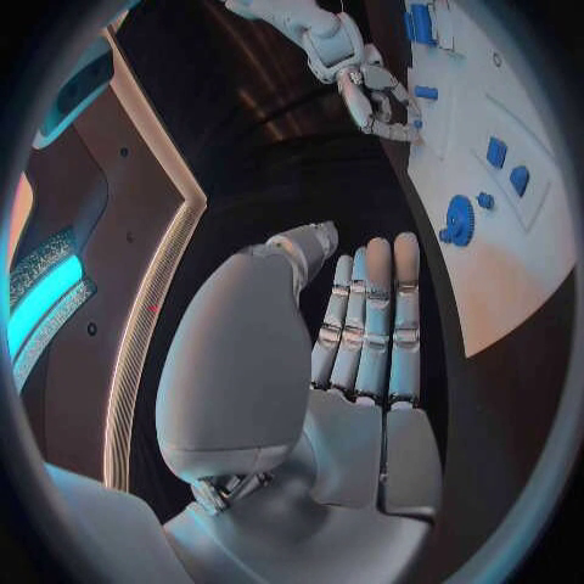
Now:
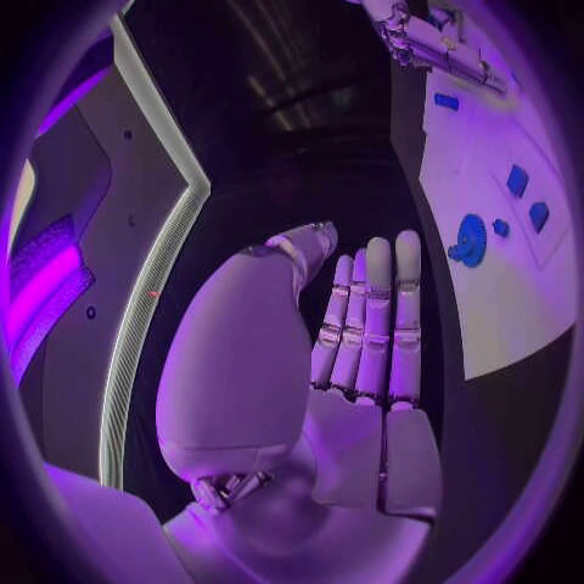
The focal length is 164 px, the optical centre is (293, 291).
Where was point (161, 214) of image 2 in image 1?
[159, 229]
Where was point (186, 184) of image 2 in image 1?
[183, 198]
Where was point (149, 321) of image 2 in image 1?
[150, 336]
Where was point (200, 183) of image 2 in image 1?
[196, 196]
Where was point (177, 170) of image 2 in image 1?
[173, 185]
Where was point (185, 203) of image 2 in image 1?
[182, 217]
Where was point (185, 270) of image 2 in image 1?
[185, 283]
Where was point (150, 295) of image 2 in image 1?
[150, 310]
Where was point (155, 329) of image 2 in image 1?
[156, 343]
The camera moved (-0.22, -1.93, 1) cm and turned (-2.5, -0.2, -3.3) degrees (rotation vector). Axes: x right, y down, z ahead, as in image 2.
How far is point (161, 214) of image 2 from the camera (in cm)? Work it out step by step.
Same point in image 1: (159, 229)
Lens distortion: too large to triangulate
Depth ≈ 117.9 cm
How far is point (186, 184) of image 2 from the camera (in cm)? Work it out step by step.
Same point in image 1: (183, 198)
Lens distortion: too large to triangulate
Depth ≈ 134.5 cm
